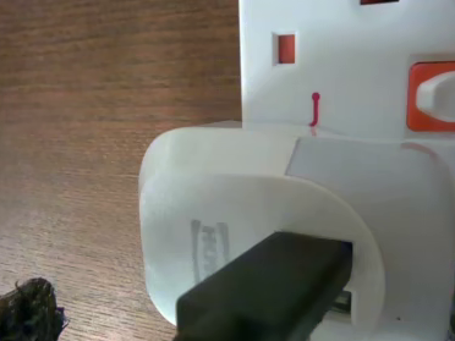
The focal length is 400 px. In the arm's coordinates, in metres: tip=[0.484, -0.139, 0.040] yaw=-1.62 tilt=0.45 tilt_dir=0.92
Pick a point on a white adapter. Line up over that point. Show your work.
White adapter: pixel (363, 158)
Where the gripper would land: (298, 236)
Error right in the image ≈ 0.025 m
Error up in the image ≈ 0.038 m
Image right, in the arm's axes = (cos(yaw), sin(yaw)) = (cos(-1.62), sin(-1.62)) = (-0.049, -0.999)
Image up, in the arm's axes = (-sin(yaw), cos(yaw)) = (0.999, -0.049)
Move = error right · image right + error up · image up = 0.025 · (-0.049, -0.999) + 0.038 · (0.999, -0.049) = (0.037, -0.027) m
New position = tip + move = (0.484, -0.139) + (0.037, -0.027) = (0.521, -0.166) m
Distance to move = √(0.037² + (-0.027)²) = 0.046 m
Lined up before moving (within 0.02 m)? 0.046 ≥ 0.02, so no
